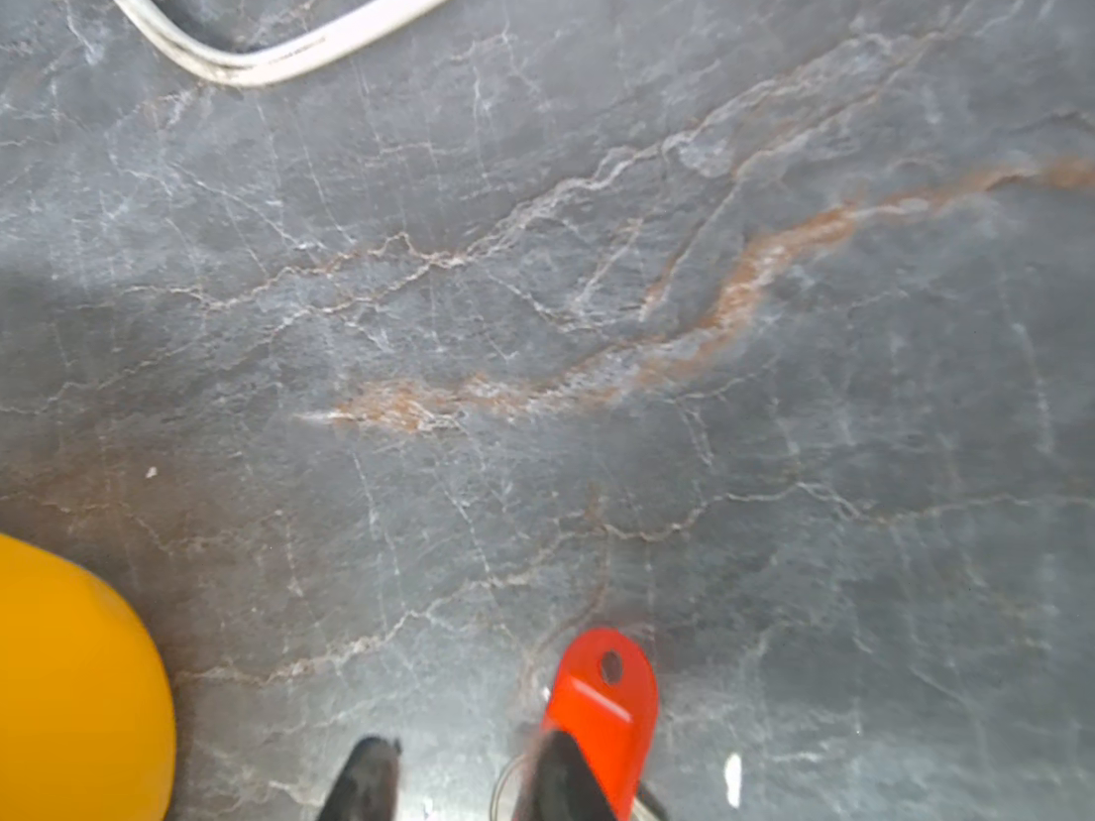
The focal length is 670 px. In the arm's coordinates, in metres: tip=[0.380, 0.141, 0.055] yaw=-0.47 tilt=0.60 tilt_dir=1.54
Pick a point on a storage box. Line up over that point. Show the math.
Storage box: at (28, 653)
Spot straight below the gripper: (530, 649)
Offset right in the picture ≈ -0.087 m
Offset up in the picture ≈ 0.003 m
Picture right, in the arm's axes = (cos(yaw), sin(yaw)) = (cos(-0.47), sin(-0.47)) = (0.892, -0.453)
Picture up, in the arm's axes = (-sin(yaw), cos(yaw)) = (0.453, 0.892)
Move = offset right × picture right + offset up × picture up = -0.087 × (0.892, -0.453) + 0.003 × (0.453, 0.892) = (-0.076, 0.042) m
Goal = tip + move = (0.380, 0.141) + (-0.076, 0.042) = (0.304, 0.183) m
Distance to move = √((-0.076)² + 0.042²) = 0.087 m
Lined up before moving (within 0.02 m)? 0.087 ≥ 0.02, so no
